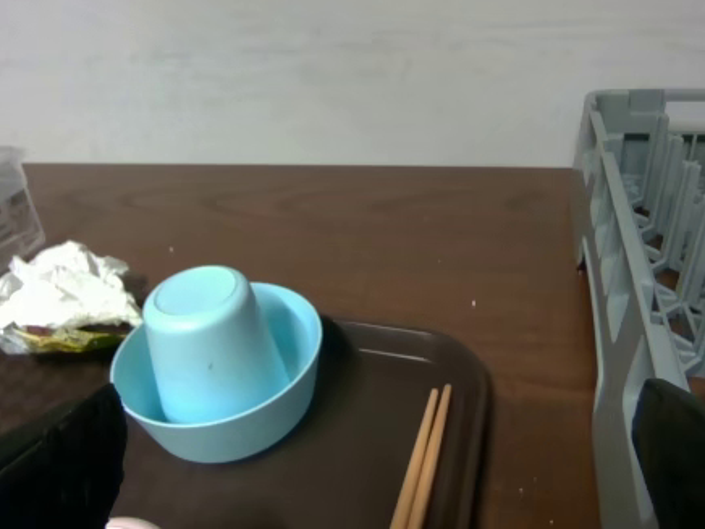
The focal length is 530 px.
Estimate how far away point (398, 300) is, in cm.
40.8
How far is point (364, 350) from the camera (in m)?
0.355
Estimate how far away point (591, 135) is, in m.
0.437
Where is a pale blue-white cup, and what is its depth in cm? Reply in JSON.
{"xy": [219, 368], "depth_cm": 26.6}
